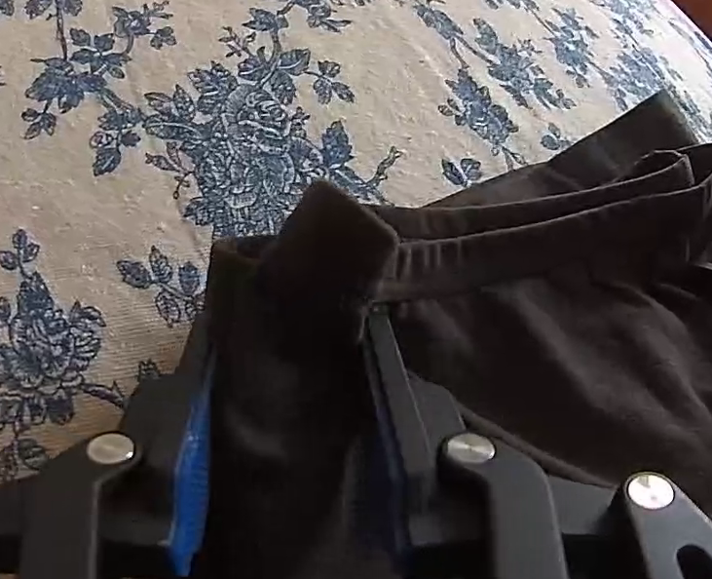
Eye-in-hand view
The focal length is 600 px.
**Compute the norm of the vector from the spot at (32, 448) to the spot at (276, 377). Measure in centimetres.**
approx. 5.4 centimetres

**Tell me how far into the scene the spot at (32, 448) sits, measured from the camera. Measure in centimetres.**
approx. 11.0 centimetres

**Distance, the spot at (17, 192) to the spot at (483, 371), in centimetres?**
approx. 12.7 centimetres

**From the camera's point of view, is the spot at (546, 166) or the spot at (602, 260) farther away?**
the spot at (546, 166)

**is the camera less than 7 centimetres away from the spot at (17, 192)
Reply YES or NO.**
NO

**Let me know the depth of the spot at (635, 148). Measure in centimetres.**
approx. 19.8 centimetres

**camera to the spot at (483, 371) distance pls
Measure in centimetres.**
approx. 14.5 centimetres

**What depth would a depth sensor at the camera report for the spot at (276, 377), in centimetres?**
approx. 11.6 centimetres

